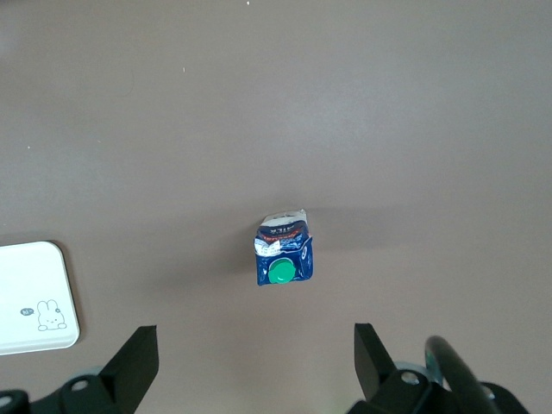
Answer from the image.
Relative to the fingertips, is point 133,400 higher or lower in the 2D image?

lower

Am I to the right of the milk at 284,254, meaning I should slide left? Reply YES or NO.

NO

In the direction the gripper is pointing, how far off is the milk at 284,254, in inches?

10.0 in

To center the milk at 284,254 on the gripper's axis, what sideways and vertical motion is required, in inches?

0.8 in right, 1.1 in down

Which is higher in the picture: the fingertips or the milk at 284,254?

the milk at 284,254

